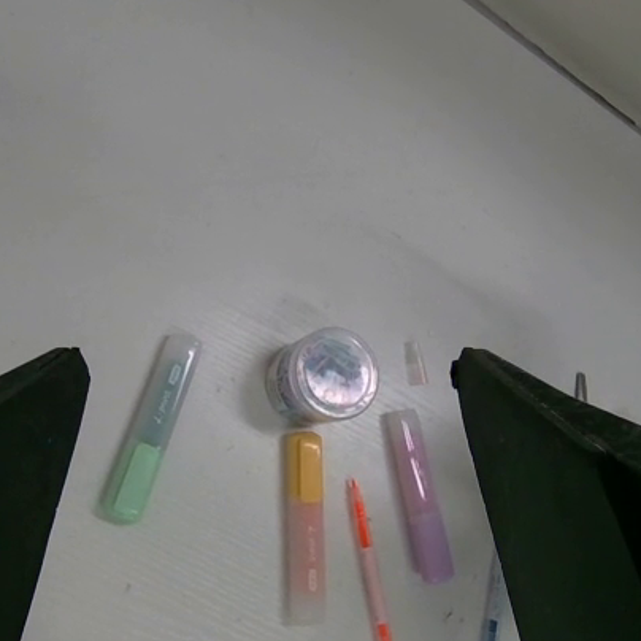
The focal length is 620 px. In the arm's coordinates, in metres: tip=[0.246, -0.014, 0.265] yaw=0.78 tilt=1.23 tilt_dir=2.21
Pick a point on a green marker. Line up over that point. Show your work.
Green marker: pixel (126, 497)
Where the gripper would land: (138, 440)
Gap right in the picture ≈ -0.005 m
Gap up in the picture ≈ -0.033 m
Picture right, in the arm's axes = (cos(yaw), sin(yaw)) = (cos(0.78), sin(0.78)) = (0.711, 0.703)
Picture up, in the arm's axes = (-sin(yaw), cos(yaw)) = (-0.703, 0.711)
Move = gap right × picture right + gap up × picture up = -0.005 × (0.711, 0.703) + (-0.033) × (-0.703, 0.711) = (0.020, -0.027) m
Goal = tip + move = (0.246, -0.014) + (0.020, -0.027) = (0.266, -0.041) m
Distance to move = √(0.020² + (-0.027)²) = 0.034 m
Lined up to begin with (within 0.02 m)? 0.034 ≥ 0.02, so no
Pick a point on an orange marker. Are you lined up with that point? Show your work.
Orange marker: pixel (370, 565)
Where the gripper would land: (138, 440)
Gap right in the picture ≈ 0.158 m
Gap up in the picture ≈ -0.078 m
Picture right, in the arm's axes = (cos(yaw), sin(yaw)) = (cos(0.78), sin(0.78)) = (0.711, 0.703)
Picture up, in the arm's axes = (-sin(yaw), cos(yaw)) = (-0.703, 0.711)
Move = gap right × picture right + gap up × picture up = 0.158 × (0.711, 0.703) + (-0.078) × (-0.703, 0.711) = (0.167, 0.056) m
Goal = tip + move = (0.246, -0.014) + (0.167, 0.056) = (0.413, 0.042) m
Distance to move = √(0.167² + 0.056²) = 0.176 m
Lined up (within 0.02 m)? 0.176 ≥ 0.02, so no
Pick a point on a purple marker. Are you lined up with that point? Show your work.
Purple marker: pixel (426, 529)
Where the gripper would land: (138, 440)
Gap right in the picture ≈ 0.197 m
Gap up in the picture ≈ -0.056 m
Picture right, in the arm's axes = (cos(yaw), sin(yaw)) = (cos(0.78), sin(0.78)) = (0.711, 0.703)
Picture up, in the arm's axes = (-sin(yaw), cos(yaw)) = (-0.703, 0.711)
Move = gap right × picture right + gap up × picture up = 0.197 × (0.711, 0.703) + (-0.056) × (-0.703, 0.711) = (0.179, 0.099) m
Goal = tip + move = (0.246, -0.014) + (0.179, 0.099) = (0.425, 0.085) m
Distance to move = √(0.179² + 0.099²) = 0.205 m
Lined up (within 0.02 m)? 0.205 ≥ 0.02, so no
